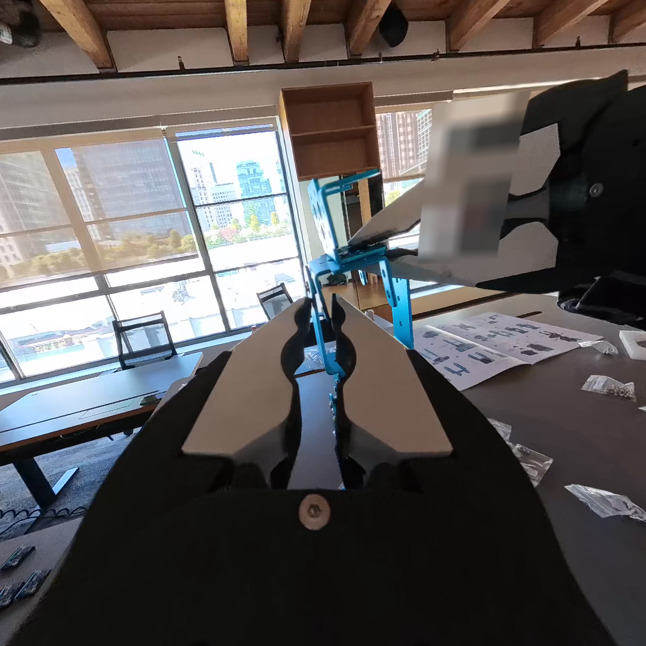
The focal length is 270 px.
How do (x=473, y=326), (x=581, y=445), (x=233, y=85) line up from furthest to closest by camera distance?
(x=233, y=85) → (x=473, y=326) → (x=581, y=445)

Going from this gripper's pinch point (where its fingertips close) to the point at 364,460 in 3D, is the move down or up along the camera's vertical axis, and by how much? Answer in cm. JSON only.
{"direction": "down", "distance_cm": 5.0}

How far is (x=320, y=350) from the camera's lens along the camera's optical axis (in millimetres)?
160

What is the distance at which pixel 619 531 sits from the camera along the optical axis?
10.08 inches

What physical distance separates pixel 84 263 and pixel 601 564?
13.912 ft

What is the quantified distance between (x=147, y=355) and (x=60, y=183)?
218.3 cm

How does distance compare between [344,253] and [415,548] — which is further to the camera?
[344,253]

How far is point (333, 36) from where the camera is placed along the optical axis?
112.71 inches

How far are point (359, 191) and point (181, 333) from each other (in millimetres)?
2876

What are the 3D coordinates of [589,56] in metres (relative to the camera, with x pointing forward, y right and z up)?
(3.350, 3.291, 3.291)

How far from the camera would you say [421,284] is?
4308mm

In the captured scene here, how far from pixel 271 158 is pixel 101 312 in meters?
2.793

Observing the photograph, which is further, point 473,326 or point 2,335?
point 2,335

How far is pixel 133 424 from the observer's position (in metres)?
1.513

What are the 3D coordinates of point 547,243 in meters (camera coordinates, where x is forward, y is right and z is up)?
(0.133, 0.110, 0.039)

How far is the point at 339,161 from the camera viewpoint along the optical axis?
3180mm

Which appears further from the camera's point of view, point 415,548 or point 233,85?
point 233,85

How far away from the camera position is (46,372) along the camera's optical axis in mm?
3324

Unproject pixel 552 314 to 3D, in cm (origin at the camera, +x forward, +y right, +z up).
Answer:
(75.4, 63.8, 2.3)

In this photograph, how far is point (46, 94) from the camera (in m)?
2.452

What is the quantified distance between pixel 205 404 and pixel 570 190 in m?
0.184

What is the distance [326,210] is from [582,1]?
509.4 cm

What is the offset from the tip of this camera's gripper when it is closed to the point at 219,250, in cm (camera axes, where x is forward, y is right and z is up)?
(329.4, -131.1, 90.8)

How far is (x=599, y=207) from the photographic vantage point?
0.415ft

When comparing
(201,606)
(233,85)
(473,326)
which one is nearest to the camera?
(201,606)

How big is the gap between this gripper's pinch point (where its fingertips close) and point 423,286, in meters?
4.483

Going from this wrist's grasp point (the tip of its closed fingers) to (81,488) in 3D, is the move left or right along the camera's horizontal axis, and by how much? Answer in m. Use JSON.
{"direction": "left", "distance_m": 1.689}
